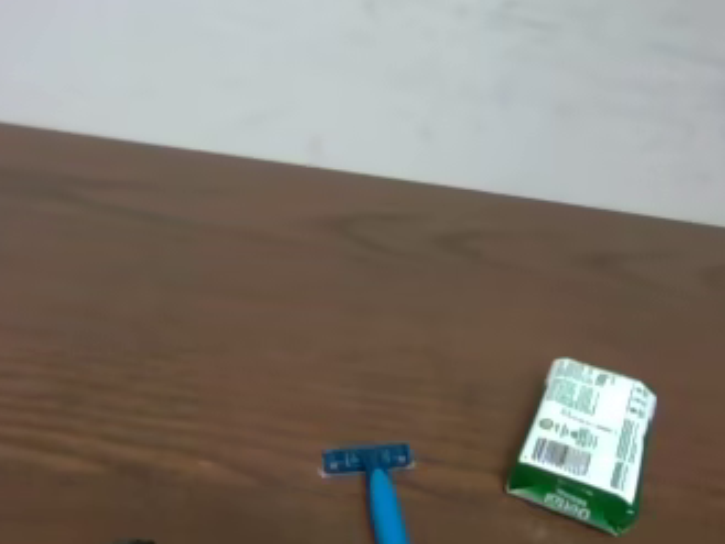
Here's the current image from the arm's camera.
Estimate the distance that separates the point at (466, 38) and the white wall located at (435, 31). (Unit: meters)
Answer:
~0.024 meters.
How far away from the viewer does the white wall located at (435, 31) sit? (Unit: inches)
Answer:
~21.5 inches.
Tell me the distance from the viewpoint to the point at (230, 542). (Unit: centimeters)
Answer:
~28.6 centimeters.
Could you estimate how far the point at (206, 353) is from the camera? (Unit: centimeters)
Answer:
~38.9 centimeters.
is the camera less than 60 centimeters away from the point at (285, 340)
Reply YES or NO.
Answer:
YES.
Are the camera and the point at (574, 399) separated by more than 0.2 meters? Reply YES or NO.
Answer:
YES.
